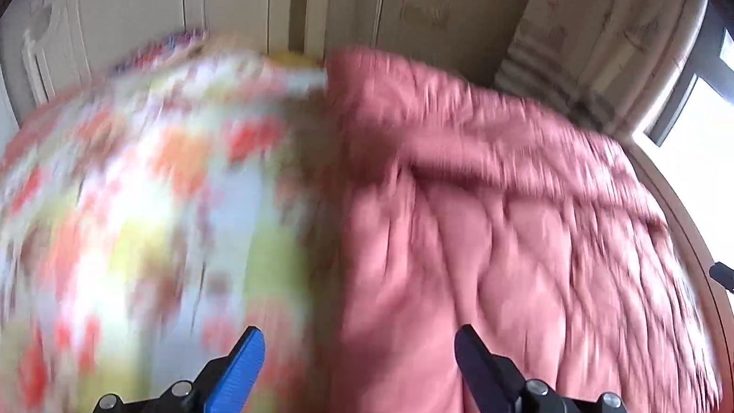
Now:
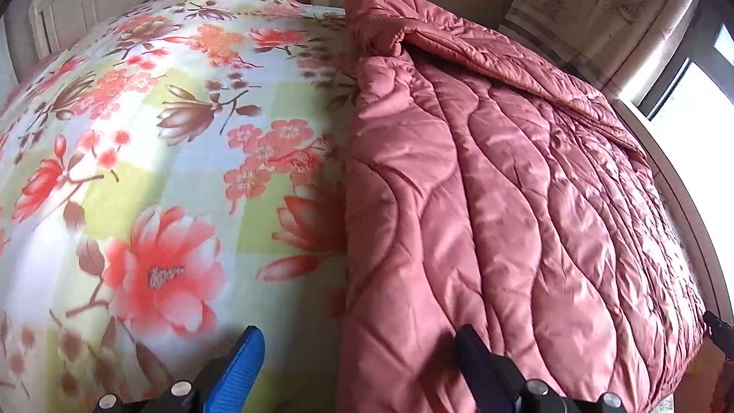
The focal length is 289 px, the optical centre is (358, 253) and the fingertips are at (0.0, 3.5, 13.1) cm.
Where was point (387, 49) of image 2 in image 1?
[380, 177]
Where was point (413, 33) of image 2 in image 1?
[413, 156]
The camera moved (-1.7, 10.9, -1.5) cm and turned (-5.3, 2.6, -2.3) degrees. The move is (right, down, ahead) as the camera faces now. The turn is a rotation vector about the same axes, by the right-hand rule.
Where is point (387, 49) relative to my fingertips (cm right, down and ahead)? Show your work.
Same point in image 1: (380, 177)
Lens distortion: too large to triangulate
Estimated depth ≈ 20.3 cm
Right of the camera ≈ 2.5 cm
Down from the camera ≈ -17.6 cm
Offset = (right, down, depth) − fingertips = (2.5, -17.6, 20.3) − (0.0, 3.5, 13.1) = (2.5, -21.1, 7.2) cm
If I closed now, would that point be between the fingertips? no
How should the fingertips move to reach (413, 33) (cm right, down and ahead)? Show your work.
Same point in image 1: (413, 156)
Lens distortion: too large to triangulate
Estimated depth ≈ 19.5 cm
Right of the camera ≈ 4.8 cm
Down from the camera ≈ -19.2 cm
Offset = (right, down, depth) − fingertips = (4.8, -19.2, 19.5) − (0.0, 3.5, 13.1) = (4.8, -22.7, 6.4) cm
If I closed now, would that point be between the fingertips? no
